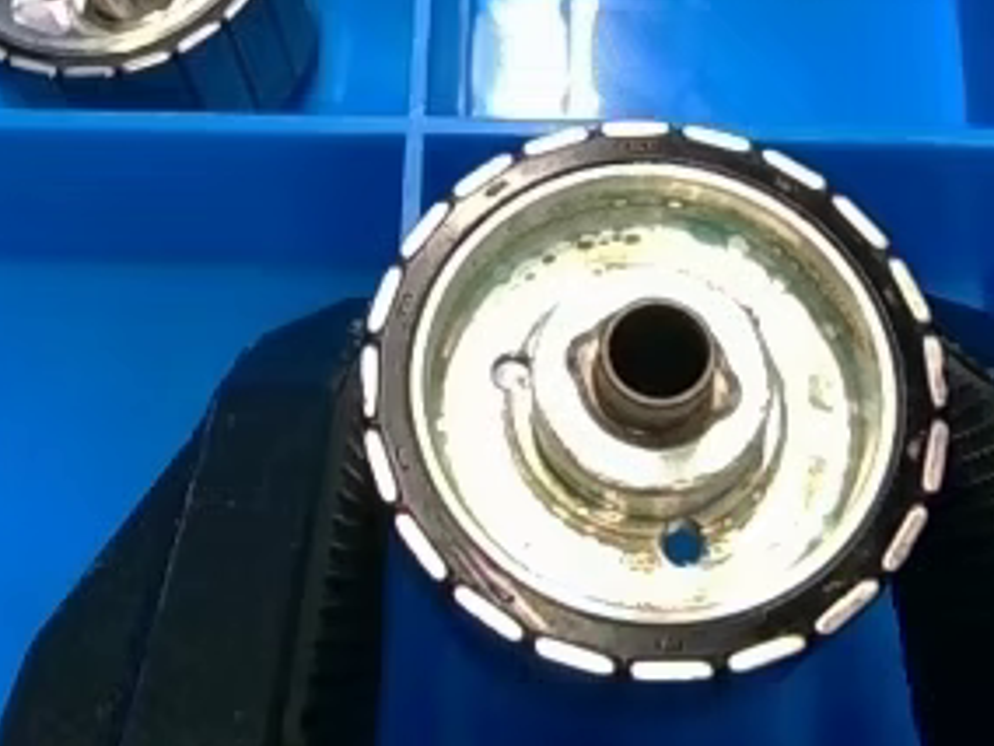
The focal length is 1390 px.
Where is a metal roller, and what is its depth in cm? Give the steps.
Location: (652, 369)
Endpoints: (365, 402), (943, 402)
Size in pixels = 943 - 365 = 578 px
True size ~ 3.4 cm
Depth = focal length * true size / size in pixels = 1390 * 3.4 / 578 = 8.2 cm
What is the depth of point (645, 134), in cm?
9.0
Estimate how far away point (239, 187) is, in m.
0.121
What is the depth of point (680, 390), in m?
0.085
